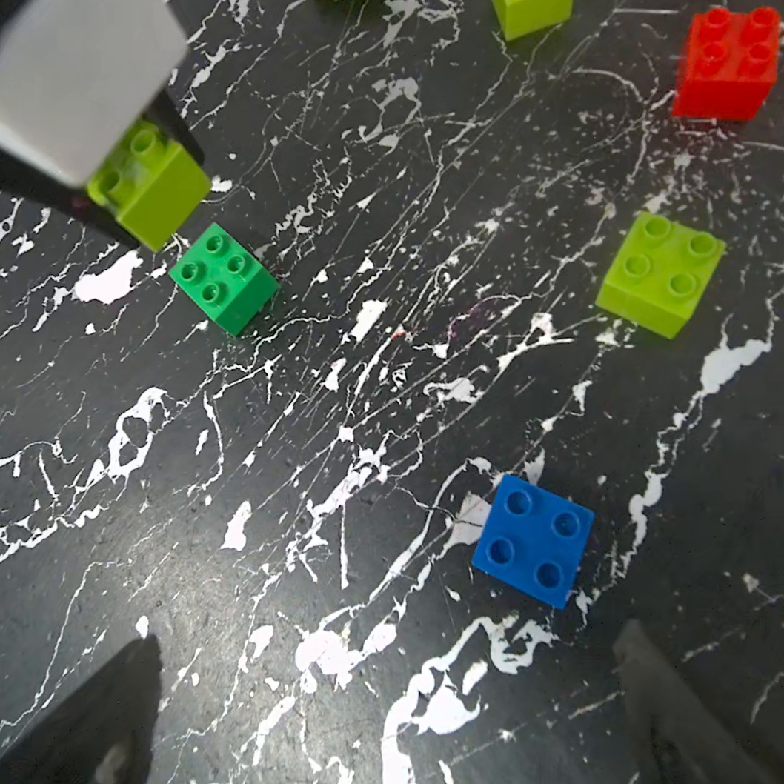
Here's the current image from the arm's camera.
Query: If you numbered the blue two-by-two plastic brick at column 534, row 539 and the lime green square brick at column 660, row 270 from left to right, which would get number 1: the lime green square brick at column 660, row 270 or the blue two-by-two plastic brick at column 534, row 539?
Result: the blue two-by-two plastic brick
Query: For someone standing behind the camera and facing the same way, is the red square brick at column 725, row 61 to their left or right of the blue two-by-two plastic brick at column 534, row 539?
Result: right
Query: In top-left-origin pixel coordinates, is the y of the blue two-by-two plastic brick at column 534, row 539 minus the y of the red square brick at column 725, row 61 negative or positive?
Result: positive
